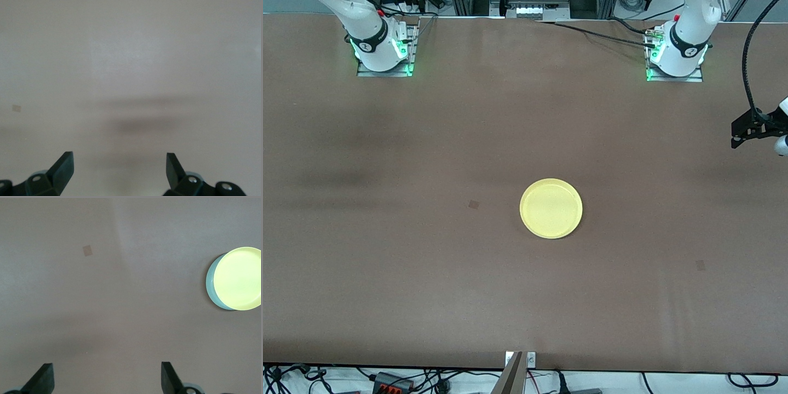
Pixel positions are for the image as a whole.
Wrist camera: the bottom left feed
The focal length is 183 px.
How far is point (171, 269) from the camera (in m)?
0.56
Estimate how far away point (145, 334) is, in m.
0.57
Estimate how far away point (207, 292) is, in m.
0.57
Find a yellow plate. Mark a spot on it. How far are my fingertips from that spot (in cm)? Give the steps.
Where the fingertips would meet: at (108, 365), depth ≈ 16.4 cm
Yellow plate: at (241, 278), depth ≈ 54.8 cm
Forward = object depth − fingertip depth = 54.8 − 16.4 = 38.4 cm
Right of the fingertips ≈ 38.0 cm
Down from the fingertips ≈ -11.8 cm
Straight-line distance = √(forward² + right² + down²) = √(38.4² + 38.0² + (-11.8)²) = 55.3 cm
